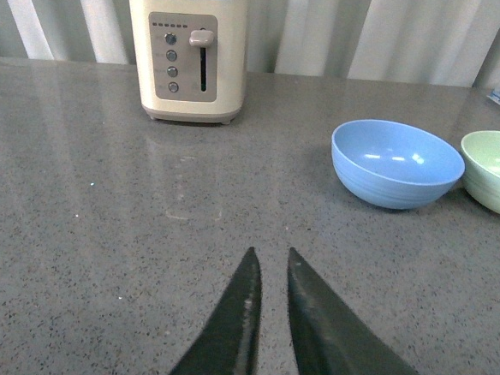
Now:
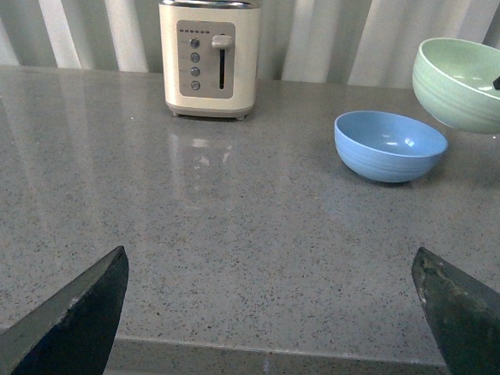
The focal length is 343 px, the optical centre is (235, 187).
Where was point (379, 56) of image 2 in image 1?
[382, 47]
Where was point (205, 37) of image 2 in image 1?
[183, 32]
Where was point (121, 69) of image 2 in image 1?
[97, 60]
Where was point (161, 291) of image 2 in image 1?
[114, 371]
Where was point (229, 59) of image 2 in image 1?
[211, 58]
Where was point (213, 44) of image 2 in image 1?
[191, 41]
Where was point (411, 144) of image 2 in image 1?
[420, 161]
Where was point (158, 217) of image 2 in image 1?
[121, 258]
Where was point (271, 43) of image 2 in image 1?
[263, 32]
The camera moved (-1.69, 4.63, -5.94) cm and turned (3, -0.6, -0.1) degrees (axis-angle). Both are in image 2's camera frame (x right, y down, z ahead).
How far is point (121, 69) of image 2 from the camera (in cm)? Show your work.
Same point in image 1: (97, 60)
Lens distortion: small
Corrected for the turn = (97, 60) rotated by (-3, 0.6, 0.1) degrees = (104, 80)
Disparity in x = 104 - 121 = -17 px
Pixels from centre = 104 - 235 = -131 px
Depth = (focal length · move right - pixels from centre · move ahead) / disparity = (343 · (-1.69) - (-131) · (-5.94)) / (-17) = (-579.67 - 778.14) / (-17) = -1357.81 / (-17) = 79.9 cm
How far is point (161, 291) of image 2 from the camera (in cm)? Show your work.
Same point in image 1: (114, 371)
Lens distortion: small
Corrected for the turn = (114, 371) rotated by (-3, 0.6, 0.1) degrees = (114, 394)
Disparity in y = 394 - 291 = 103 px
Pixels from centre = 394 - 187 = 207 px
Depth = (focal length · move down - pixels from centre · move ahead) / disparity = (343 · 4.63 - 207 · (-5.94)) / 103 = (1588.09 - (-1229.58)) / 103 = 2817.67 / 103 = 27.4 cm
